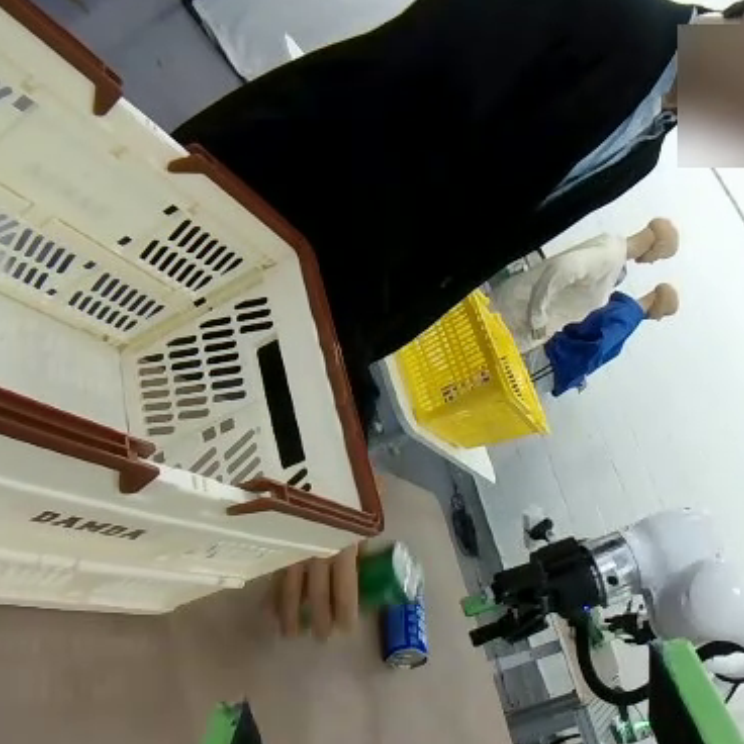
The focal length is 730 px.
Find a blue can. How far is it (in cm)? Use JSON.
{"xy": [405, 643], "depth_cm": 88.5}
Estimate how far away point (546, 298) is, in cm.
273.0
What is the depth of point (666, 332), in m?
4.474
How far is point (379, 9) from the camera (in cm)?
404.2
